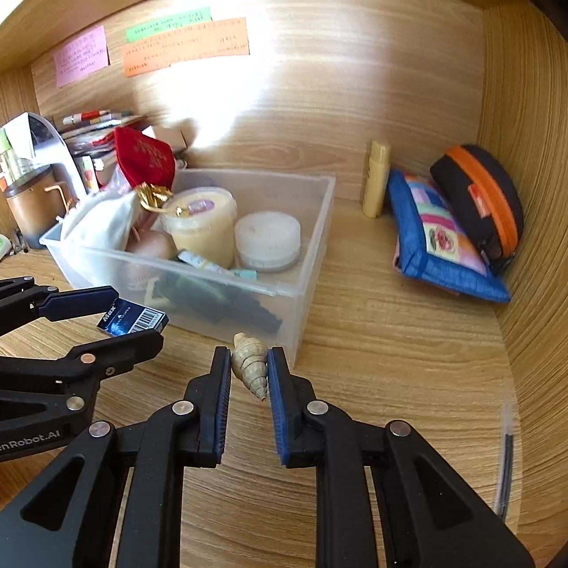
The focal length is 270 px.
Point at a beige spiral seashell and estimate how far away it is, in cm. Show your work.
Position in the image: (250, 365)
Edge pixels: (249, 335), (250, 391)
Size in pixels = √((250 − 249)² + (391 − 335)²) = 56 px
Physical size ≈ 2.6 cm
Depth = focal length × physical size ÷ size in pixels = 270 × 2.6 ÷ 56 = 12.5 cm
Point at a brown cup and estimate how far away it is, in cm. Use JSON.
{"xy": [31, 209], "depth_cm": 29.2}
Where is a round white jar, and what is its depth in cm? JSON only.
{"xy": [268, 240], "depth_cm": 24.4}
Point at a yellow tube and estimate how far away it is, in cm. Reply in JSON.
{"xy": [375, 178], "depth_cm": 28.4}
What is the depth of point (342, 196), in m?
0.364
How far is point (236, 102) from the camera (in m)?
0.312
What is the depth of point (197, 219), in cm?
21.2
